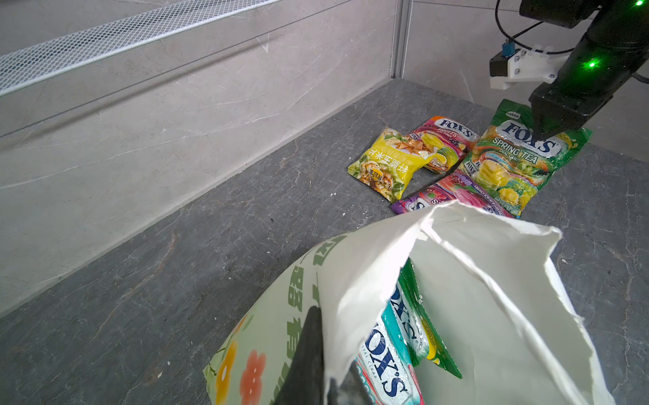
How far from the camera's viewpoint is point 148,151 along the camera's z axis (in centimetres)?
43.7

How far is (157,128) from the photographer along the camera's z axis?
0.427m

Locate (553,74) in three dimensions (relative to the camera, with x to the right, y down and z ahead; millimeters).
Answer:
(310, -148, 306)

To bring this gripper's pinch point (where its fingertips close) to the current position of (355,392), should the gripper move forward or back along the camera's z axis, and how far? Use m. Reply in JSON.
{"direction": "back", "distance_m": 0.038}

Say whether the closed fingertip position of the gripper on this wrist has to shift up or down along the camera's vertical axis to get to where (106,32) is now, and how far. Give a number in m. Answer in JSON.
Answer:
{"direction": "up", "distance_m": 0.246}

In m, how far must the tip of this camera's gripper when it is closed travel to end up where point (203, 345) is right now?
0.328

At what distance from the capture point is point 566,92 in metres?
0.293

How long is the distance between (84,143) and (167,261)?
22.5 centimetres

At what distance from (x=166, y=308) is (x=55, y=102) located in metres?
0.332

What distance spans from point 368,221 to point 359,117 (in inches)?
12.71

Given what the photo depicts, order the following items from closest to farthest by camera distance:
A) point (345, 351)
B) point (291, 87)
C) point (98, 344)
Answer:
point (345, 351)
point (98, 344)
point (291, 87)

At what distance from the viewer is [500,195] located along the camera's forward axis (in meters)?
0.386

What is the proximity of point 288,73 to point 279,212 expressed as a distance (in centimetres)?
31.4

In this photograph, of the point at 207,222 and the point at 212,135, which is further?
the point at 212,135

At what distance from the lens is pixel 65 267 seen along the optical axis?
43.3 cm

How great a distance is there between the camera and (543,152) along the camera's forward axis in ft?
1.195

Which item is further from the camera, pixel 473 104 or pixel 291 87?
pixel 473 104

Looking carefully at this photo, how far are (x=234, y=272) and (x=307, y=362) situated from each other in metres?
0.367

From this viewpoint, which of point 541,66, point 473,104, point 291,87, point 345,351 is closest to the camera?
point 345,351

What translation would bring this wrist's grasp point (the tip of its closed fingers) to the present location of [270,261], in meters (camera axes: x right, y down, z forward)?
(-0.092, 0.062, 0.301)

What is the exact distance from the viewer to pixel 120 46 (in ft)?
0.880

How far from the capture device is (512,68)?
13.38 inches

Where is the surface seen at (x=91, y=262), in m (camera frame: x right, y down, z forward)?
(-0.448, 0.127, 0.437)

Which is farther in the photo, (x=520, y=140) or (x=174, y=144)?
(x=174, y=144)

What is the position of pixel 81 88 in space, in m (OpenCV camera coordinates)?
(-0.367, -0.145, 0.343)

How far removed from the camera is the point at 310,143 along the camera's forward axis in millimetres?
585

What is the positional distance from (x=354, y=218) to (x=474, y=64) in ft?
1.794
